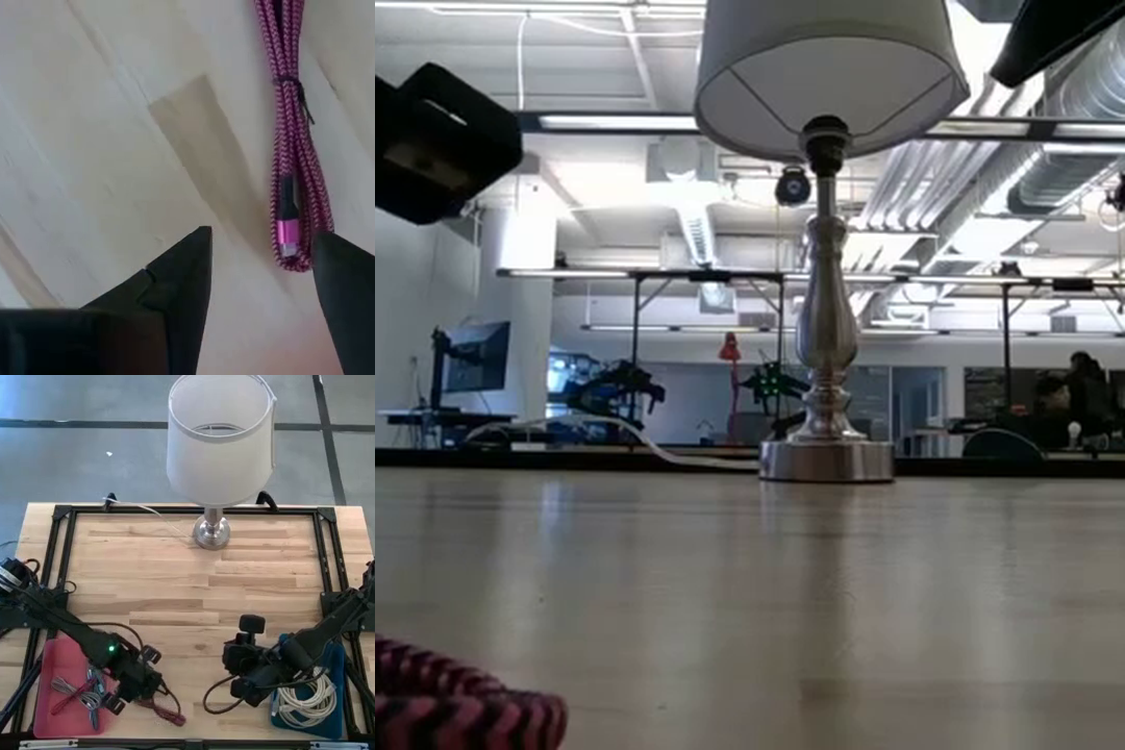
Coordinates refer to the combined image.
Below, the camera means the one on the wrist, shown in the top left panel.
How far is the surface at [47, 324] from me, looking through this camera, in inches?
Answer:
1.4in
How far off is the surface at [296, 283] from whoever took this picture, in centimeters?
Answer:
16.2cm
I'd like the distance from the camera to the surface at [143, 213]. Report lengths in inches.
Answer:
6.3in
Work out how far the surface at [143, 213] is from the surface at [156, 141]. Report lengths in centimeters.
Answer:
3.4cm
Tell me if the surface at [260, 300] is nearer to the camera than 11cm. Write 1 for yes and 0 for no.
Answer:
0
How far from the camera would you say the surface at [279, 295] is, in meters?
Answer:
0.162m
